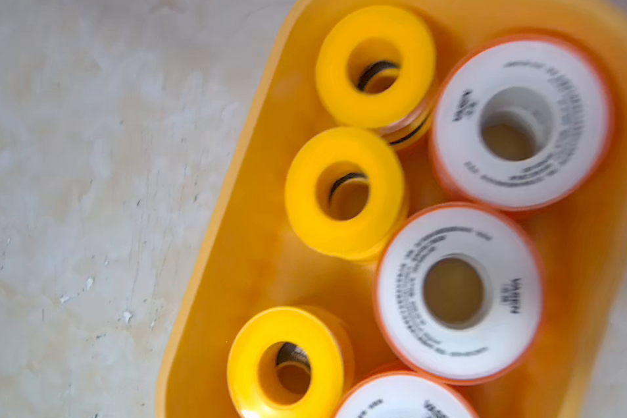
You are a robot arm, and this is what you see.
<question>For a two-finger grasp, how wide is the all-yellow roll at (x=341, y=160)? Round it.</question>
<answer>~0.06 m</answer>
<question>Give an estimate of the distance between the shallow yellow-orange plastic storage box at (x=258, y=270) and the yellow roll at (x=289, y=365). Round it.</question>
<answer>~0.05 m</answer>
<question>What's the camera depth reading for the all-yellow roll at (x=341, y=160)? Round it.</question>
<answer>~0.21 m</answer>
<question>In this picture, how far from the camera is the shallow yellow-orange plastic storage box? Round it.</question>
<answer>~0.24 m</answer>
